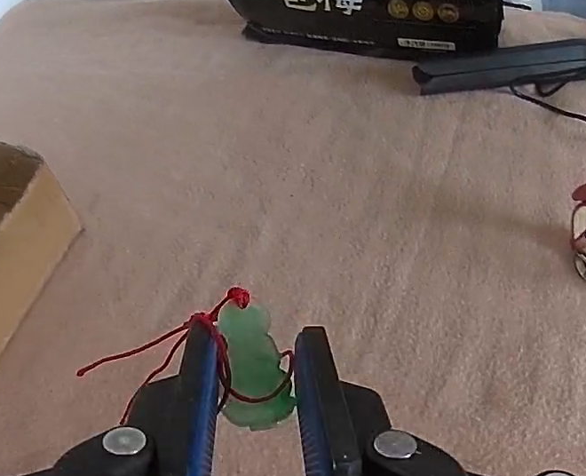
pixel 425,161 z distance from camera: 13.9 inches
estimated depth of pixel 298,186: 14.0 inches
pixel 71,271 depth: 13.1 inches
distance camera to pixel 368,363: 10.6 inches
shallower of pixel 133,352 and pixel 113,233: Pixel 133,352
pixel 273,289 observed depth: 12.0 inches
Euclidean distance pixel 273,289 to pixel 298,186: 3.2 inches
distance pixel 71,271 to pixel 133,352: 3.2 inches
